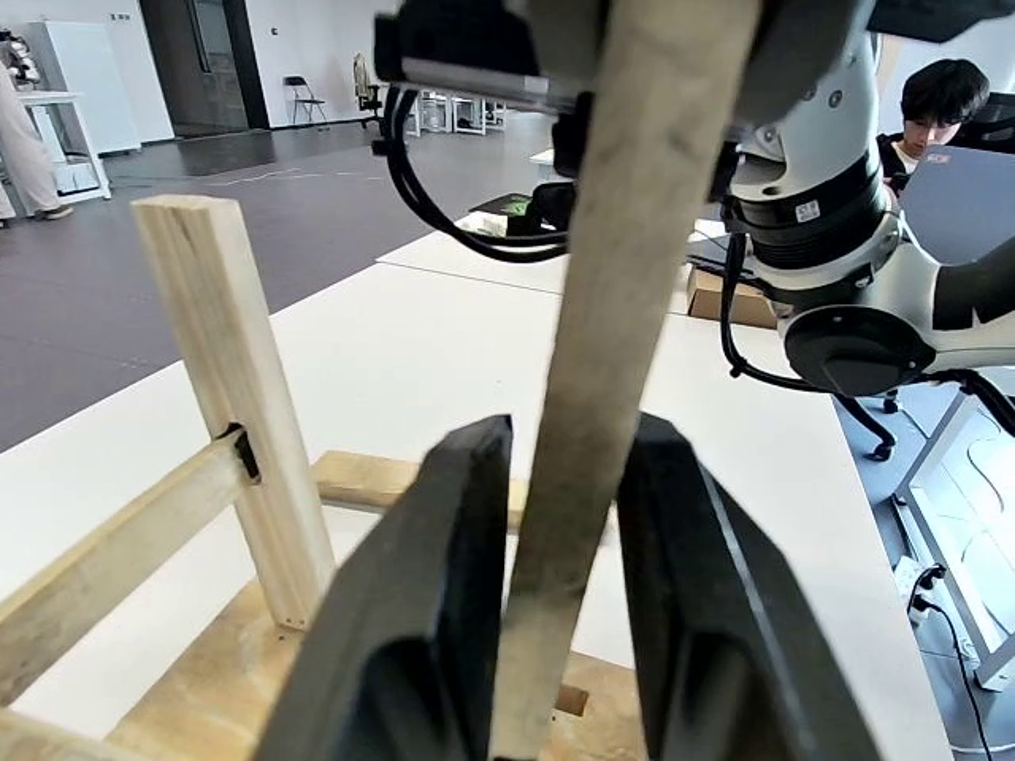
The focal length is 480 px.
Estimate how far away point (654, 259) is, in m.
0.061
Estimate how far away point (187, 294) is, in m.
0.178
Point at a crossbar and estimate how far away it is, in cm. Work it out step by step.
Pixel: (95, 554)
Edges: (87, 534), (136, 589)
Size in the image = √((136 − 87)² + (589 − 534)²) = 74 px
True size ≈ 2.3 cm
Depth = focal length × true size ÷ size in the image = 480 × 2.3 ÷ 74 = 14.9 cm
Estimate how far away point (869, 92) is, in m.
0.206
